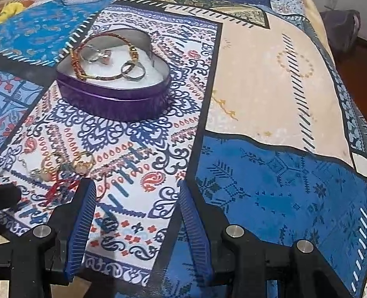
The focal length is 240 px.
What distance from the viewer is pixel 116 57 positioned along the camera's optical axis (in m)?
0.208

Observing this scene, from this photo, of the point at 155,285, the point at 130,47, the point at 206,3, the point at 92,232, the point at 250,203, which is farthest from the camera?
the point at 206,3

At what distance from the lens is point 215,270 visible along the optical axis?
2.73 inches

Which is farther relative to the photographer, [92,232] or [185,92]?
[185,92]

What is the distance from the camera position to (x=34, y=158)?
0.168 m

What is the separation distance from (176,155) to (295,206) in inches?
3.81

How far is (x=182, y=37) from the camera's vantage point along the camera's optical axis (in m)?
0.279

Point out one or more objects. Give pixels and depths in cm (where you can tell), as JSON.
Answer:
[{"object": "patterned bedspread", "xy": [272, 70], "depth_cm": 26.6}, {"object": "purple heart-shaped tin", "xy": [113, 96], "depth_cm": 17.6}, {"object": "red thread", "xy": [53, 190]}, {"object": "gold bangle", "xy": [103, 57]}]

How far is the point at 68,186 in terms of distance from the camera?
0.157 metres

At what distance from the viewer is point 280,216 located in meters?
0.149

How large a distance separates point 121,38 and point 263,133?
160 millimetres

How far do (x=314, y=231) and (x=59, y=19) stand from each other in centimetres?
41.8

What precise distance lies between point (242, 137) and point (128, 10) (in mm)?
240

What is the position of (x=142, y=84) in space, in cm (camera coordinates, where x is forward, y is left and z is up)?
(19.3, 3.3, 5.3)

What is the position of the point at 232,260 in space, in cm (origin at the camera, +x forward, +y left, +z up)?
(7.3, -1.8, -3.7)

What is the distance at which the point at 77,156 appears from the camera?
0.174 m

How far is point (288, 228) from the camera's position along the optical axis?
5.68 inches

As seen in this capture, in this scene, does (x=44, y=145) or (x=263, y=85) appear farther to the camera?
(x=263, y=85)
